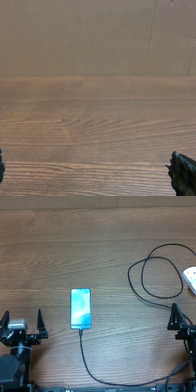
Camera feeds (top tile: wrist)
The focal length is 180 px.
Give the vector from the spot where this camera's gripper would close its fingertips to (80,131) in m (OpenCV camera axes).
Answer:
(-0.031, 0.036, 0.273)

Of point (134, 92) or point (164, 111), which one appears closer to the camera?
point (164, 111)

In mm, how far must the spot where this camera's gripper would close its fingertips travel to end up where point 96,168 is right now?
211

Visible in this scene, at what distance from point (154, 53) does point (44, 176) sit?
498 millimetres

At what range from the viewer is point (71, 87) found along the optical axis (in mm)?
545

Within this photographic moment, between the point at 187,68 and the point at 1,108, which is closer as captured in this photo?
the point at 1,108

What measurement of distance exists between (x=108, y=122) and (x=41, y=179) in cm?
18.3

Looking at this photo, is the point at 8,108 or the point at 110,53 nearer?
the point at 8,108

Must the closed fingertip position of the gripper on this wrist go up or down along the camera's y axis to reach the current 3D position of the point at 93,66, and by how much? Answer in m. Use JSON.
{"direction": "up", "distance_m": 0.144}

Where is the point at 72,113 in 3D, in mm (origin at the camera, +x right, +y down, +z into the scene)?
(-62, 37, 425)

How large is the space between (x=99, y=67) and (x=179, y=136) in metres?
0.350

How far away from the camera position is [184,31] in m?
0.561

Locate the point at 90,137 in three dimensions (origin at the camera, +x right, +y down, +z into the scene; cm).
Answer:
(-1.6, 7.9, 35.3)

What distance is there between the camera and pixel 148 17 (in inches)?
21.25

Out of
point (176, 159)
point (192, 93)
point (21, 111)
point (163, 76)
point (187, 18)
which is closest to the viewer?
point (176, 159)

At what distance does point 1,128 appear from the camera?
37.2cm

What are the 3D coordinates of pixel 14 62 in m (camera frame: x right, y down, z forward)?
(-0.293, -0.123, 0.602)

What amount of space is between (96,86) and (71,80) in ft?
0.302

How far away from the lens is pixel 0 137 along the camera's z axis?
1.142 ft

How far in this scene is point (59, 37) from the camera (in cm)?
56.4

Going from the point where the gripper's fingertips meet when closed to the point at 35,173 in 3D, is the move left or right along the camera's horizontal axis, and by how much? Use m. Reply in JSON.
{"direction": "left", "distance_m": 0.095}

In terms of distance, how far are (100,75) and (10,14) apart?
34.4 centimetres

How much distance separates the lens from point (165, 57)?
0.599m

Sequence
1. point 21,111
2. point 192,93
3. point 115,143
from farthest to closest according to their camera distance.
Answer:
point 192,93 → point 21,111 → point 115,143

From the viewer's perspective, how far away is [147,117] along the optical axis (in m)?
0.412

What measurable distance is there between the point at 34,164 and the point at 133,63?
0.452 m

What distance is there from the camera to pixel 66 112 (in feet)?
1.393
